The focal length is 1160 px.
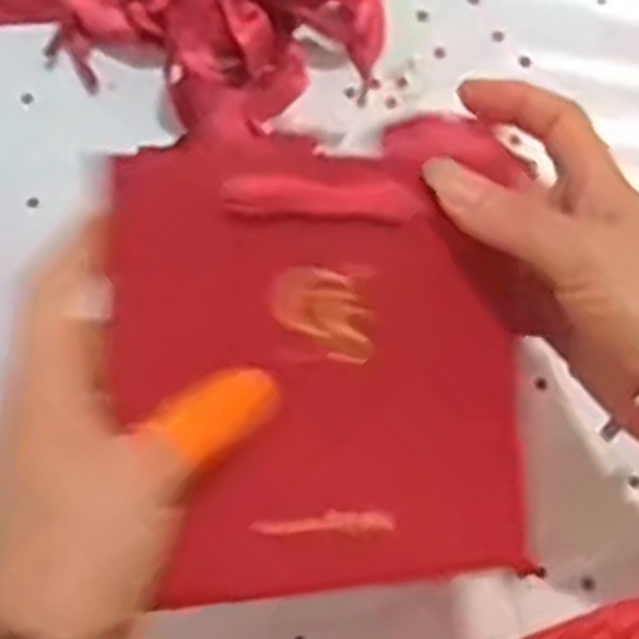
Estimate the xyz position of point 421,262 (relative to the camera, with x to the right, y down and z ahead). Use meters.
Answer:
(0.033, -0.018, 0.375)

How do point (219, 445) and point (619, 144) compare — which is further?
point (619, 144)

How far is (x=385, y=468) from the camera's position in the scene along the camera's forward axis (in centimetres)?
38.0

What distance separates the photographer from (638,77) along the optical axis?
506 millimetres

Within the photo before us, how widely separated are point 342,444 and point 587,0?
0.253 metres

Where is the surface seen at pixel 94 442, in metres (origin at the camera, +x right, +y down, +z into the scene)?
(-0.064, 0.035, 0.337)

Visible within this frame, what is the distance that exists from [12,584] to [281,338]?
0.364 ft

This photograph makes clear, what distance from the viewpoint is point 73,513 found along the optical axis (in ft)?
1.050

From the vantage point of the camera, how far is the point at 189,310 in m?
0.365

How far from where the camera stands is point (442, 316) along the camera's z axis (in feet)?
1.244

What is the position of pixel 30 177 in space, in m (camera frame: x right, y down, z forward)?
(-0.127, -0.063, 0.514)

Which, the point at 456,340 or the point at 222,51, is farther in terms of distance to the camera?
the point at 222,51

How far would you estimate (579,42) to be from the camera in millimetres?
508

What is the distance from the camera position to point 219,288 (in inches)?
14.40

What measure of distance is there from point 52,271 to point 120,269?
20 millimetres

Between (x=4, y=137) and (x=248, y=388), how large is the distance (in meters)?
0.224

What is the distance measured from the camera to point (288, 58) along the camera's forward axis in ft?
1.674

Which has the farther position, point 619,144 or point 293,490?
point 619,144

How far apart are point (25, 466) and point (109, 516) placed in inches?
1.11

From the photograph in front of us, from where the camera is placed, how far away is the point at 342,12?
0.500 metres

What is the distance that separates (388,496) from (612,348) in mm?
86
